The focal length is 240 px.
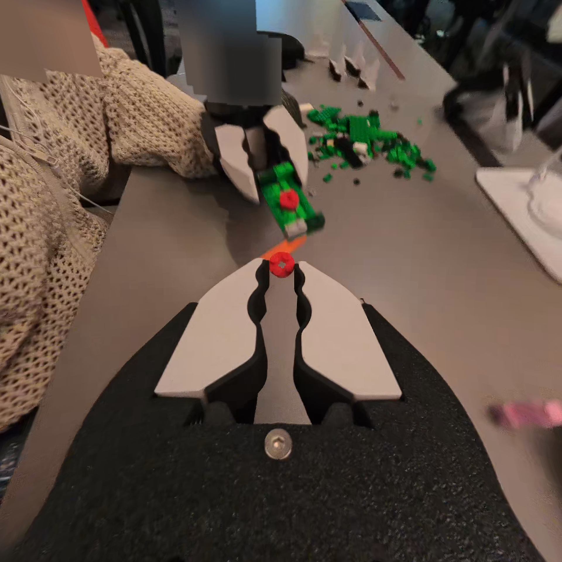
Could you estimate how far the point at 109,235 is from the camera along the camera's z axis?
27.2 cm

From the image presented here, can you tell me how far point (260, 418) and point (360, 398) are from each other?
16.2 centimetres

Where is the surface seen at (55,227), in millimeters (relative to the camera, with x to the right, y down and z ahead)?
(-248, -58, 259)

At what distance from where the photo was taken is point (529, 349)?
25.0 cm

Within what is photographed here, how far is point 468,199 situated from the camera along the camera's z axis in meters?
0.367

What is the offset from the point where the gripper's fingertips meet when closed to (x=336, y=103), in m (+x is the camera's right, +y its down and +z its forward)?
(0.114, -0.354, 0.339)

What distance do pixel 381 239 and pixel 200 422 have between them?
304 millimetres

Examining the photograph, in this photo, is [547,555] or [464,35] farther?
[464,35]

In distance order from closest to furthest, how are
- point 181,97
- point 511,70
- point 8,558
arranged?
1. point 8,558
2. point 181,97
3. point 511,70

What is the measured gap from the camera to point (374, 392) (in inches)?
2.50

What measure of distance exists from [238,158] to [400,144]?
0.348 m

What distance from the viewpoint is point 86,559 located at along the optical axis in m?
0.036

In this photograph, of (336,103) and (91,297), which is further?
(336,103)

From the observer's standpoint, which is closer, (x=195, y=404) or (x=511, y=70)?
(x=195, y=404)

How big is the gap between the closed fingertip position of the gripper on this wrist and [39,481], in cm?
22.6

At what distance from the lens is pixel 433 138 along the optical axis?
45.0 cm

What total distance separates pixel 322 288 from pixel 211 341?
5.1 centimetres

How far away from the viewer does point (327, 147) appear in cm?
38.9

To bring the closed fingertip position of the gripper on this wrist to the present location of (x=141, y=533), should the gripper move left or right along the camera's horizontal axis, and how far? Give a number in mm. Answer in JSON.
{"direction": "left", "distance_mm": 23}

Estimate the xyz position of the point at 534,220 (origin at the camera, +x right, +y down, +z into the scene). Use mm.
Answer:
(374, -89, 348)

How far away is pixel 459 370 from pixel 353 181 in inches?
11.06

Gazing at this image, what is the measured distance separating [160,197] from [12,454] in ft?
1.121

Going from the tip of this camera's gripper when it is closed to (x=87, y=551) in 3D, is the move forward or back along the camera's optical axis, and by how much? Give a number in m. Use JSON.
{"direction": "back", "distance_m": 0.107}

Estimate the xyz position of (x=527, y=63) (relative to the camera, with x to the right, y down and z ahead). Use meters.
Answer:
(0.430, -0.378, 0.411)

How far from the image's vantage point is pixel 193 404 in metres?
0.060

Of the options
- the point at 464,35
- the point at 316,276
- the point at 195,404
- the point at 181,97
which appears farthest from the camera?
the point at 464,35

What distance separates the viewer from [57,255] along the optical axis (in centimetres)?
27.4
